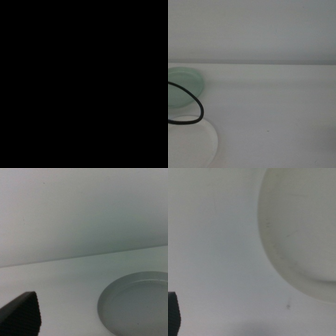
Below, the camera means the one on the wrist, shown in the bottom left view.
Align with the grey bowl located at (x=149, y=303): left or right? right
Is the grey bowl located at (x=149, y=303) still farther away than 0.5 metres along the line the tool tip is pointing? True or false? false
